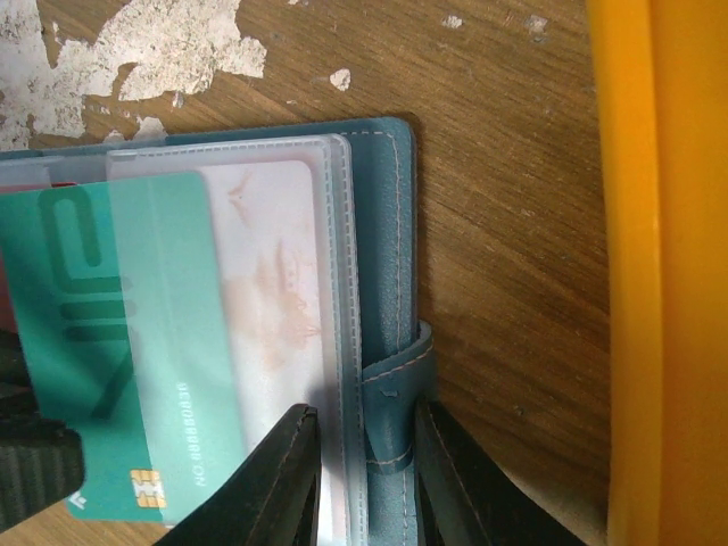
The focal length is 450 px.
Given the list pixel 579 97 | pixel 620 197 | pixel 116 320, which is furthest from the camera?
pixel 116 320

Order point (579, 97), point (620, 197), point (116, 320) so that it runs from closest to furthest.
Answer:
point (620, 197) < point (579, 97) < point (116, 320)

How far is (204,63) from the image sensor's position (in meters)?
0.102

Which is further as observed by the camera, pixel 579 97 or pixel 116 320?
pixel 116 320

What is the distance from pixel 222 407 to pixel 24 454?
0.039 meters

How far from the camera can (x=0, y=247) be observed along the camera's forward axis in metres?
0.103

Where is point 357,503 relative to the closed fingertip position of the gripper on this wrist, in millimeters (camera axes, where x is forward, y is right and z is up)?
(2, -2, -17)

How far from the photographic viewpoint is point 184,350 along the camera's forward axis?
10.1 cm

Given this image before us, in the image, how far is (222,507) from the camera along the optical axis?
5.6 cm

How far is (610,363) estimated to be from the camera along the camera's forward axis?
3.45 inches

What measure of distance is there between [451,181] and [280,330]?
0.047 metres

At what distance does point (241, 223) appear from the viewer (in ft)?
0.298

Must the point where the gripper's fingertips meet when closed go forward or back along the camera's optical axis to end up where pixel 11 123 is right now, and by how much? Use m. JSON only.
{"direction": "forward", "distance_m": 0.028}

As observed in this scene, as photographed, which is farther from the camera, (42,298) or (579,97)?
(42,298)

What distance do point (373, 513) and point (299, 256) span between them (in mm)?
61

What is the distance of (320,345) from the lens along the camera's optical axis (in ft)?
0.299

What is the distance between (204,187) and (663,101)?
79 millimetres

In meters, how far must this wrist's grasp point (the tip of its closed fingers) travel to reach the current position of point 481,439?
0.026

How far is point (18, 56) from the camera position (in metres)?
0.118

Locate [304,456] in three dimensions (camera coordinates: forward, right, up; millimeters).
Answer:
(80, -11, -33)

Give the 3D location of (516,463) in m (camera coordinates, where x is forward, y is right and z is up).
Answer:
(0.097, 0.033, -0.041)

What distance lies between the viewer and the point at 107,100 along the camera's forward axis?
4.42 inches

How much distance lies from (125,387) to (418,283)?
0.243ft

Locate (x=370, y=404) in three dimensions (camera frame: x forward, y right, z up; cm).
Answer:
(8.9, 0.1, -2.6)

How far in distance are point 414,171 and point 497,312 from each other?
0.110 ft

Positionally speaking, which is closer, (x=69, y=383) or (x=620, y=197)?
(x=620, y=197)

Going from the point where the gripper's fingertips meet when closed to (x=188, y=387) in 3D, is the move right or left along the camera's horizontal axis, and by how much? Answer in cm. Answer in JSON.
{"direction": "left", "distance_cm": 4.2}
